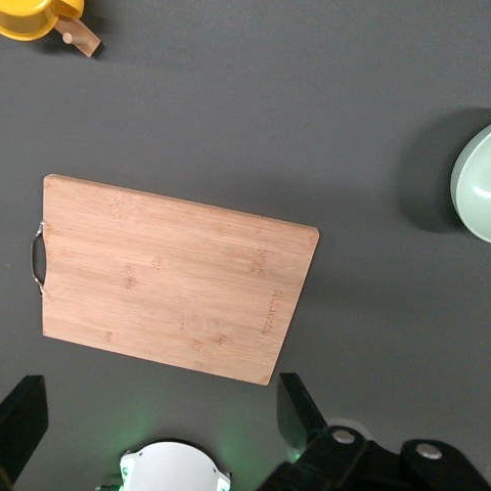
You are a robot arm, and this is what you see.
How far do I shift left or right to line up with the cutting board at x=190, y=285? (in metres) That's 0.013 m to the right.
How far do I shift left or right to line up with the green bowl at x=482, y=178? (in metres) That's 0.315 m to the right.
how far in front of the tool tip is the green bowl, along the approach
(in metres) 0.255 m along the approach axis.
